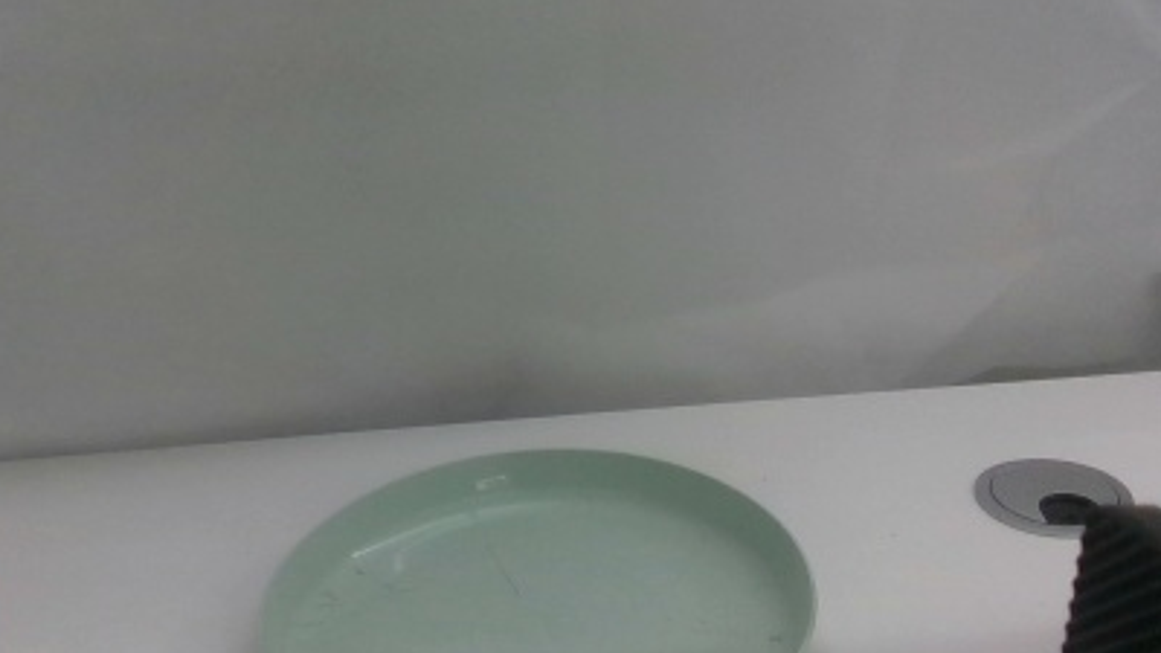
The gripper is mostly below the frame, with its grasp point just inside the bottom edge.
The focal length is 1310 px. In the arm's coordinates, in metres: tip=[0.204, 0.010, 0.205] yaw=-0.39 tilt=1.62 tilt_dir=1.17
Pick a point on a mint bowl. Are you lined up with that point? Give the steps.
Mint bowl: at (547, 605)
Where the gripper would land if lowered vertically: below the image
Offset right in the image ≈ 0.004 m
Offset up in the image ≈ 0.300 m
Image right, in the arm's axes = (cos(yaw), sin(yaw)) = (cos(-0.39), sin(-0.39)) = (0.925, -0.380)
Image up, in the arm's axes = (-sin(yaw), cos(yaw)) = (0.380, 0.925)
Move = offset right * image right + offset up * image up = 0.004 * (0.925, -0.380) + 0.300 * (0.380, 0.925) = (0.118, 0.276) m
Target = tip + move = (0.204, 0.010) + (0.118, 0.276) = (0.322, 0.286) m
Length of the move = sqrt(0.118^2 + 0.276^2) = 0.300 m
Lined up (within 0.02 m)? 0.300 >= 0.02, so no
